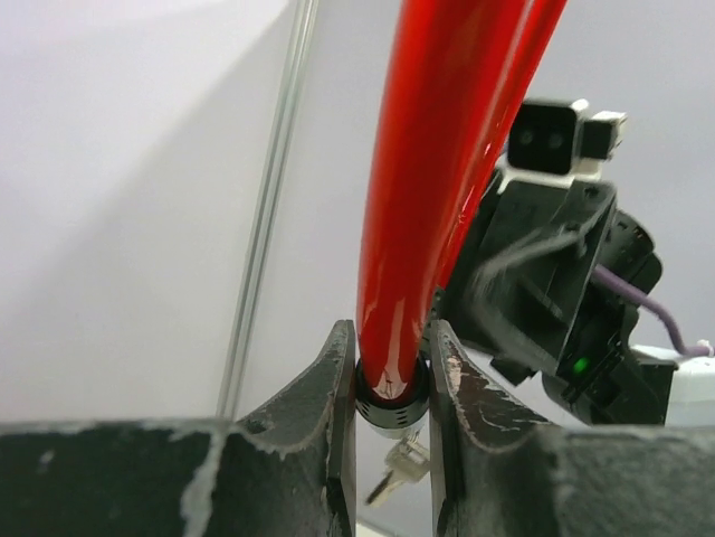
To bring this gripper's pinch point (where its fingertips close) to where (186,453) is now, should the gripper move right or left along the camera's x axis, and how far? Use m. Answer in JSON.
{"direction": "left", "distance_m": 0.025}

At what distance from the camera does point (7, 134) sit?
0.57 m

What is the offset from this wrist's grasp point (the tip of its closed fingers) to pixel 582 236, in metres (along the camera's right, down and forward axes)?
(0.096, -0.034, 0.075)

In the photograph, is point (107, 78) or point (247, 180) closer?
point (107, 78)

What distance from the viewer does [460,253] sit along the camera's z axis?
0.796 ft

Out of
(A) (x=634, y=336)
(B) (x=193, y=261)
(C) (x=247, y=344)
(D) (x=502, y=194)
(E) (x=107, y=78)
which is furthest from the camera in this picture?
(C) (x=247, y=344)

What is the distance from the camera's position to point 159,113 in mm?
721

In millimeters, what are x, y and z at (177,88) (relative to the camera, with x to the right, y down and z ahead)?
(-262, -263, 733)

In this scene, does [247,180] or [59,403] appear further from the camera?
[247,180]

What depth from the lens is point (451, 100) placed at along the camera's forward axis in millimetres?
62

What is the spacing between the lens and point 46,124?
599 mm

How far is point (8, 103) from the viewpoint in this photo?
0.56 meters

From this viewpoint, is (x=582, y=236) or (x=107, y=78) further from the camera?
(x=107, y=78)

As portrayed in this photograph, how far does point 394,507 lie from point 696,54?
34.23 inches

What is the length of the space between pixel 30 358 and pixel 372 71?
2.255 ft

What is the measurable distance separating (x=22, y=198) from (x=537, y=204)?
601 mm

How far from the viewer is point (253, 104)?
0.88 m

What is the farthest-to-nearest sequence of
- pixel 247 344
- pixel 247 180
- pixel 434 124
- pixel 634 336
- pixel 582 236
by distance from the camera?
pixel 247 344 → pixel 247 180 → pixel 634 336 → pixel 582 236 → pixel 434 124

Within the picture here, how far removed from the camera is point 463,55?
0.06m

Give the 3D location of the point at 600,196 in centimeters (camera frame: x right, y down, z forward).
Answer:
(12.2, -3.6, 23.0)

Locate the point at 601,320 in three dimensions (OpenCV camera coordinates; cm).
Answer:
(16.8, 3.6, 31.6)

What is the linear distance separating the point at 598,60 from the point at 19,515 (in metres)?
0.86

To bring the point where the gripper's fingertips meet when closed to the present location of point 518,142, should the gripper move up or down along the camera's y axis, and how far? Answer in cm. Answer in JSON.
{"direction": "up", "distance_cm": 9.5}

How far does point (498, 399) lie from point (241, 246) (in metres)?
0.90

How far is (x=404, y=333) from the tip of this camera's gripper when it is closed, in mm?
49

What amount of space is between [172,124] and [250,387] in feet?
1.69

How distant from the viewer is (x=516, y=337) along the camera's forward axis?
0.660 feet
